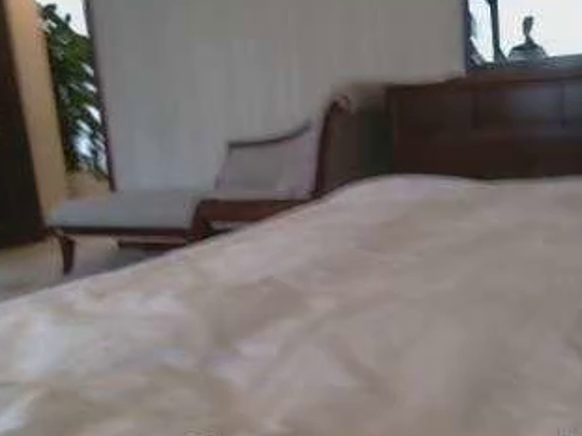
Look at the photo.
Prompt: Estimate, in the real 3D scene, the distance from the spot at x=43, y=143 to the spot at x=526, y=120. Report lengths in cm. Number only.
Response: 356

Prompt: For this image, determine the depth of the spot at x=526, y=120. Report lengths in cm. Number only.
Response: 295

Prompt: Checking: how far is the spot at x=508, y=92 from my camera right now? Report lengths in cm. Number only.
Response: 297

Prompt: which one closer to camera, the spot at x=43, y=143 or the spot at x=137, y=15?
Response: spot at x=137, y=15

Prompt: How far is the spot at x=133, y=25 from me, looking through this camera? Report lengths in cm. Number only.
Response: 449

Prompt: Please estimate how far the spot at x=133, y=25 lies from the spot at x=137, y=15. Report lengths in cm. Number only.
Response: 6

